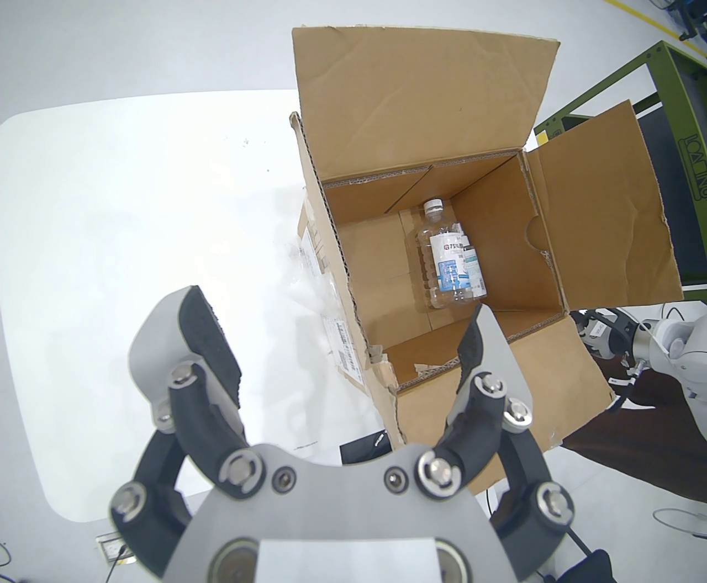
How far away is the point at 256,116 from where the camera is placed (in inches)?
16.52

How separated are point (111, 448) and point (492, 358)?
0.481m

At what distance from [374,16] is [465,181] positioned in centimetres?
146.8

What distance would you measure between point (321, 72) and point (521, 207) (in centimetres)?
32.2

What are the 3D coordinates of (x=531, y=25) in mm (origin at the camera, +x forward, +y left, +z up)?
(1527, -1229, 1764)

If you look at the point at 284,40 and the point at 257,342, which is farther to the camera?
the point at 284,40

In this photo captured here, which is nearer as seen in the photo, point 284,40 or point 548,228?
point 548,228

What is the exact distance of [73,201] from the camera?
1.132 ft

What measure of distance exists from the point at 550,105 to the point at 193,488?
2283 mm

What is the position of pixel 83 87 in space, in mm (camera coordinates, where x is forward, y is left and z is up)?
(885, 990, 786)

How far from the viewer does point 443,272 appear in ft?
1.371

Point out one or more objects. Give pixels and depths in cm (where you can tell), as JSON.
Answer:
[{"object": "open cardboard box", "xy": [419, 110], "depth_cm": 26.0}, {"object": "large clear bottle", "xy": [442, 260]}, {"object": "small bottle", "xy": [473, 269], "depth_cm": 45.3}]

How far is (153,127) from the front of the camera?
1.243ft

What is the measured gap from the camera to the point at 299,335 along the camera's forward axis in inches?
16.28

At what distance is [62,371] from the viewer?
328 millimetres

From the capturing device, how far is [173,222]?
1.240 ft

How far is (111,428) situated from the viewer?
0.338 m

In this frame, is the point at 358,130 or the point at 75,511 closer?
the point at 358,130
